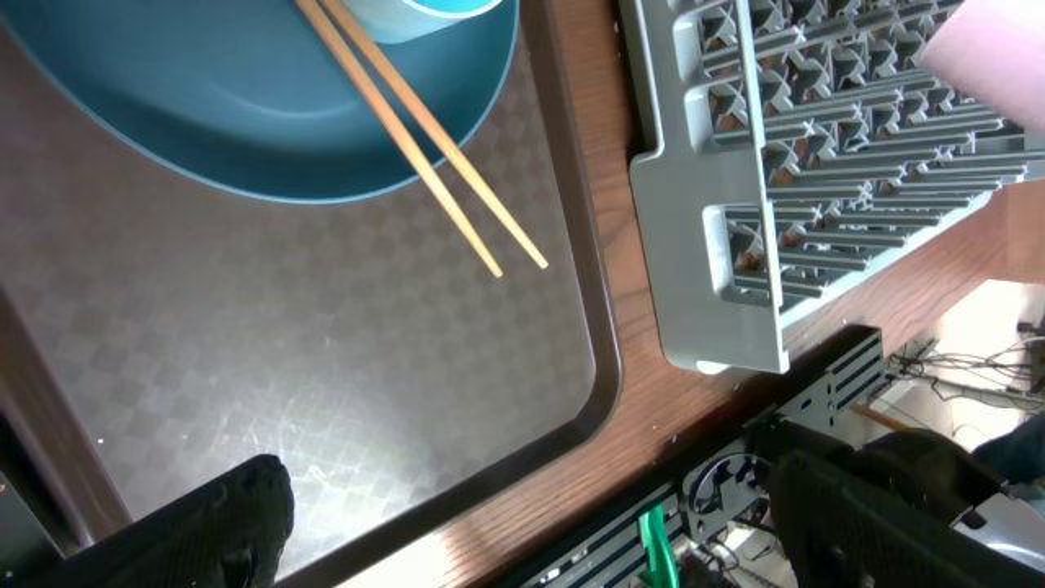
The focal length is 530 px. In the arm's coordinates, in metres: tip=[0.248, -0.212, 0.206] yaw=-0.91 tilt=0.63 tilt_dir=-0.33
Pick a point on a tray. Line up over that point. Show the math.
Tray: at (240, 327)
Going straight down, the gripper lands at: (312, 311)
Error right in the image ~ -0.034 m
Error up in the image ~ -0.006 m
Image right, in the arm's axes = (cos(yaw), sin(yaw)) = (cos(-0.91), sin(-0.91)) = (0.614, -0.790)
Image up, in the arm's axes = (-sin(yaw), cos(yaw)) = (0.790, 0.614)
Move = error right * image right + error up * image up = -0.034 * (0.614, -0.790) + (-0.006) * (0.790, 0.614) = (-0.026, 0.023) m
New position = tip + move = (0.248, -0.212) + (-0.026, 0.023) = (0.222, -0.189) m
Distance to move = sqrt((-0.026)**2 + 0.023**2) = 0.035 m
Already lined up (within 0.02 m)? 0.035 >= 0.02, so no
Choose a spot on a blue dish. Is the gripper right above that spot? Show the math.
Blue dish: at (208, 79)
Going straight down, the gripper lands at: (312, 311)
Error right in the image ~ -0.042 m
Error up in the image ~ 0.110 m
Image right, in the arm's axes = (cos(yaw), sin(yaw)) = (cos(-0.91), sin(-0.91)) = (0.614, -0.790)
Image up, in the arm's axes = (-sin(yaw), cos(yaw)) = (0.790, 0.614)
Move = error right * image right + error up * image up = -0.042 * (0.614, -0.790) + 0.110 * (0.790, 0.614) = (0.061, 0.101) m
New position = tip + move = (0.248, -0.212) + (0.061, 0.101) = (0.309, -0.111) m
Distance to move = sqrt(0.061**2 + 0.101**2) = 0.118 m
Lined up (within 0.02 m)? 0.118 >= 0.02, so no
